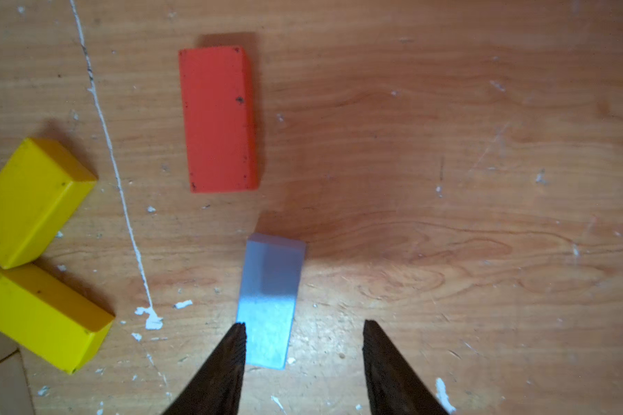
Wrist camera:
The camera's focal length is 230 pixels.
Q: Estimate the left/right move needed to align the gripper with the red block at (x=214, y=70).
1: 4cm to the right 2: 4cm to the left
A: 2
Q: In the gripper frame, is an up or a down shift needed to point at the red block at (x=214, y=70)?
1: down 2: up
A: 2
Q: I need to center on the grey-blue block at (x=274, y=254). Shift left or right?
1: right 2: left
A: 2
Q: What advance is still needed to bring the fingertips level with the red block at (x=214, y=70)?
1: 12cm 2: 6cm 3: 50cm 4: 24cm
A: 2
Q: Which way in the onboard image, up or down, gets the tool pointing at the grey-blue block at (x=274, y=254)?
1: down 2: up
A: 2
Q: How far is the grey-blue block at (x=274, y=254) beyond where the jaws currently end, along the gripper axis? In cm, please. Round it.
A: 3cm
